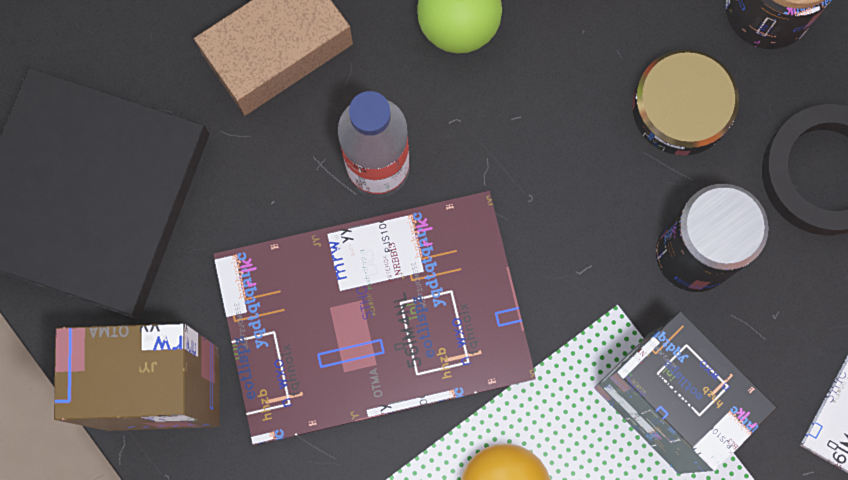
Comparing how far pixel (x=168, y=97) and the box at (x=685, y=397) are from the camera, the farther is pixel (x=168, y=97).
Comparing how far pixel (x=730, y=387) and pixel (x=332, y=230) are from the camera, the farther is pixel (x=332, y=230).
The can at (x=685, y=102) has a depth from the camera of 1116mm.
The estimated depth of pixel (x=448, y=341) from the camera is 1104mm.
